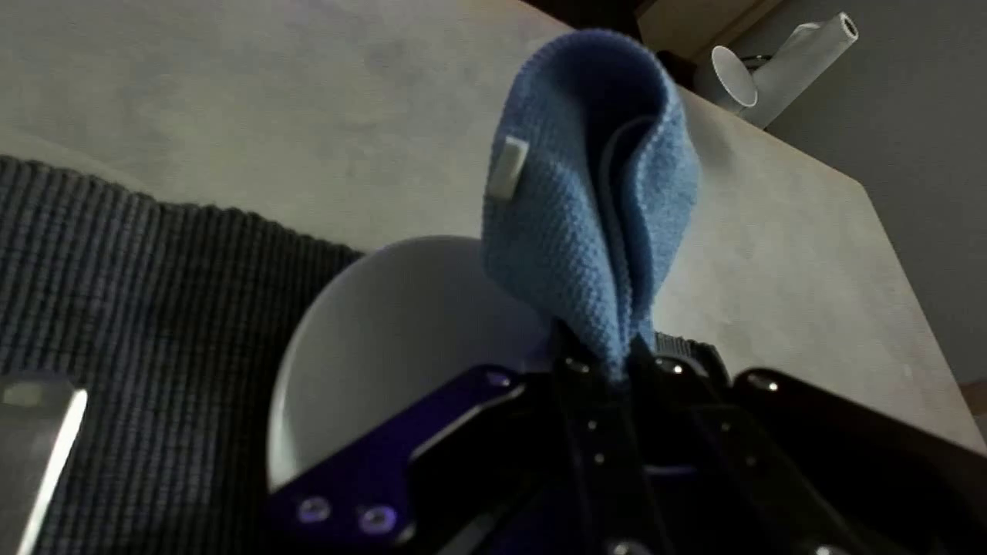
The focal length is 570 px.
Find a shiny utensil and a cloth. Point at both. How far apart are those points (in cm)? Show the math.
Shiny utensil: pixel (35, 455), depth ≈ 11.5 cm
Cloth: pixel (567, 231), depth ≈ 13.1 cm
Difference across the image ≈ 12.0 cm
Depth difference = 13.1 - 11.5 = 1.6 cm
Total distance = sqrt(difference across the image^2 + depth difference^2) = sqrt(12.0^2 + 1.6^2) = 12.1 cm
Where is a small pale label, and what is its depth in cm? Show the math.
Location: (506, 167)
Opposite edges: (496, 199), (517, 138)
Apparent size = sqrt((517 - 496)^2 + (199 - 138)^2) = 65 px
Real size ≈ 1.5 cm
Distance = focal length * real size / apparent size = 570 * 1.5 / 65 = 13.2 cm
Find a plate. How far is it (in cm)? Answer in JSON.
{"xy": [401, 331], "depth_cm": 16.9}
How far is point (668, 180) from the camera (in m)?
0.139
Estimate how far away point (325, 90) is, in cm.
20.6
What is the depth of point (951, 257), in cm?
120.1
